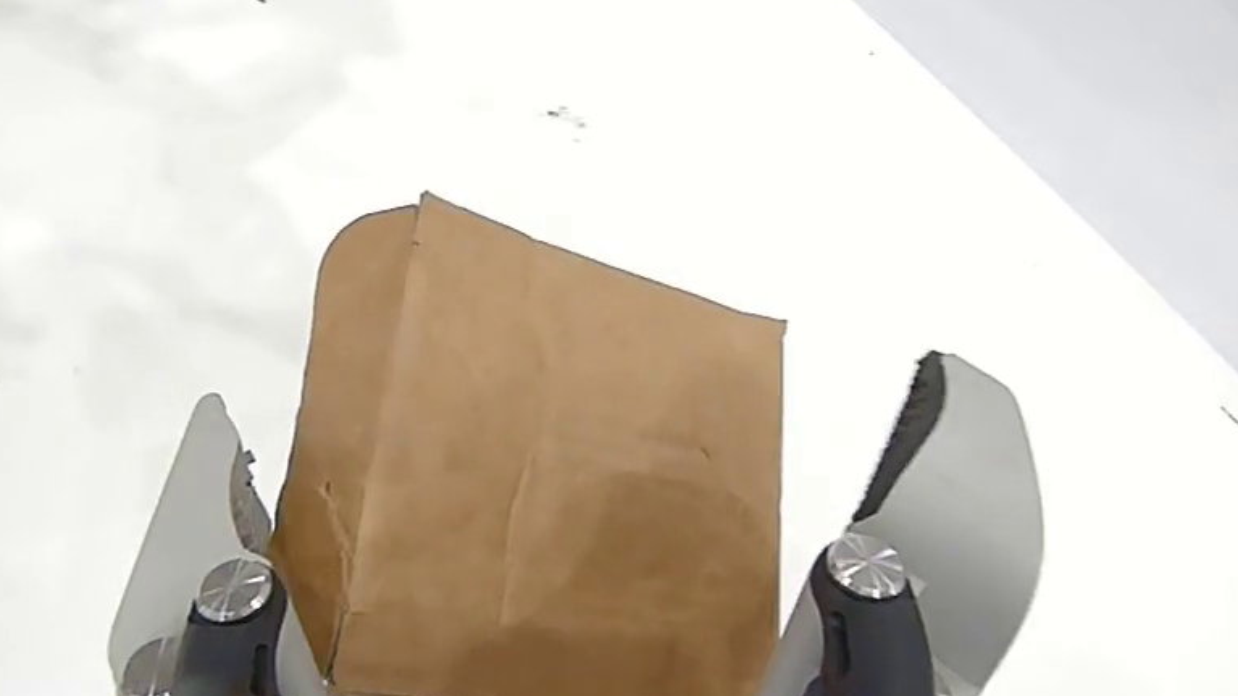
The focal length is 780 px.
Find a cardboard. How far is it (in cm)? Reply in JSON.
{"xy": [533, 475], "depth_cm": 11.6}
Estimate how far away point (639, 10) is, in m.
0.291
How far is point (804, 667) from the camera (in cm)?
8.4
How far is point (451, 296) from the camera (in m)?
0.121
